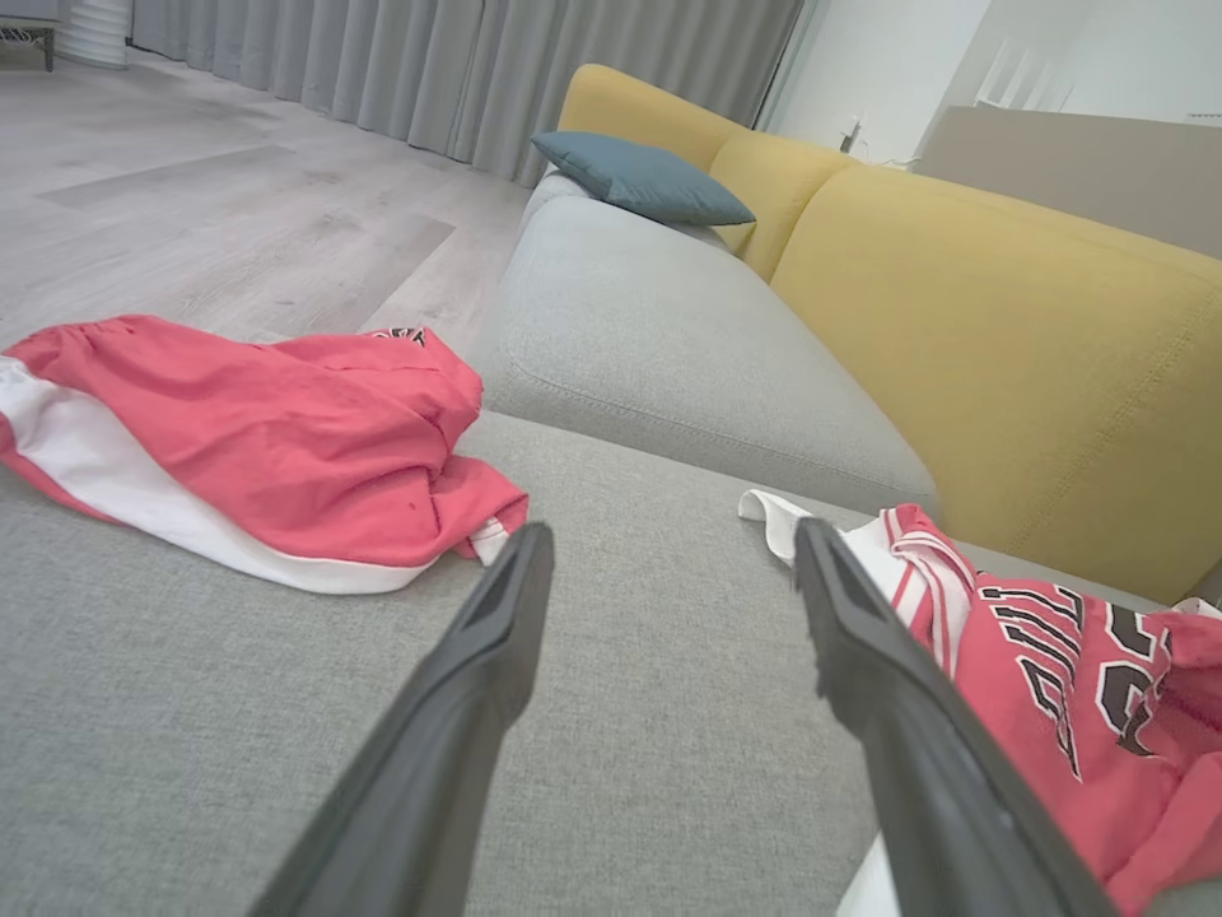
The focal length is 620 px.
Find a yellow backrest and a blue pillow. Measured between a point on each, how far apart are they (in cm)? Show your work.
Yellow backrest: at (1102, 377), depth ≈ 63.2 cm
Blue pillow: at (638, 176), depth ≈ 154.7 cm
Gap across the image ≈ 84.8 cm
Depth gap = 154.7 − 63.2 = 91.5 cm
Total distance = √(gap across the image² + depth gap²) = √(84.8² + 91.5²) = 124.8 cm
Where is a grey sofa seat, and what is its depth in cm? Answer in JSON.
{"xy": [644, 348], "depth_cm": 66.8}
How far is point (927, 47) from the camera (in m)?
1.768
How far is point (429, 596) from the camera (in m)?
0.248
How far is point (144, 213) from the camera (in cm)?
132.6
